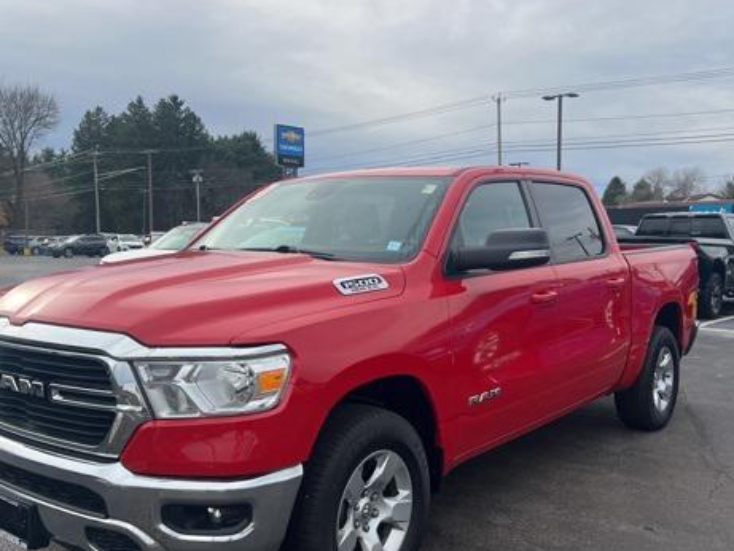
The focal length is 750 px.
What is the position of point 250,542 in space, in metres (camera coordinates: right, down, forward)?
(-0.41, 0.93, 2.60)

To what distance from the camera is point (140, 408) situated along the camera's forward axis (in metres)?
2.55

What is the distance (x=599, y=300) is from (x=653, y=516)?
53.0 inches

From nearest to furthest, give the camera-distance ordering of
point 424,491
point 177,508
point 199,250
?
point 177,508 → point 424,491 → point 199,250

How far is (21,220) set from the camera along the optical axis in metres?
74.9

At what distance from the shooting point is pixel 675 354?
20.5ft

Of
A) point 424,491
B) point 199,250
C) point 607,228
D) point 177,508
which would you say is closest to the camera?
point 177,508

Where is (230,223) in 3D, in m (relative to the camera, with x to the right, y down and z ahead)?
(-0.85, -0.32, 4.65)

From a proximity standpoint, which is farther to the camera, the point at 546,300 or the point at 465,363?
the point at 546,300

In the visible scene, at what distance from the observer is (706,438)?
19.3ft

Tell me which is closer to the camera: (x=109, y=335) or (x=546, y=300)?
(x=109, y=335)

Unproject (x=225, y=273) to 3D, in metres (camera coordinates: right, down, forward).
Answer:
(-0.63, -0.01, 3.30)

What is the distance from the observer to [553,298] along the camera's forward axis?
4.33 meters

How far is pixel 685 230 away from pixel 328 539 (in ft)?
44.0

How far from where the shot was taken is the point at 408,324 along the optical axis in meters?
3.24

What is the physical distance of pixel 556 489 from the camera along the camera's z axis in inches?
184

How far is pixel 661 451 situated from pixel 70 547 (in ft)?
13.9

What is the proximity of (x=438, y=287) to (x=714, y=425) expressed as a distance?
154 inches

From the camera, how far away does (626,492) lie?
464cm

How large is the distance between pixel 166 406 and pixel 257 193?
104 inches

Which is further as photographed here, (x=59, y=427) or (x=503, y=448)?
(x=503, y=448)

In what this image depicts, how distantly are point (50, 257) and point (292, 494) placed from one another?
55393 millimetres

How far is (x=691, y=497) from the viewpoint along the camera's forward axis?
4.58 m
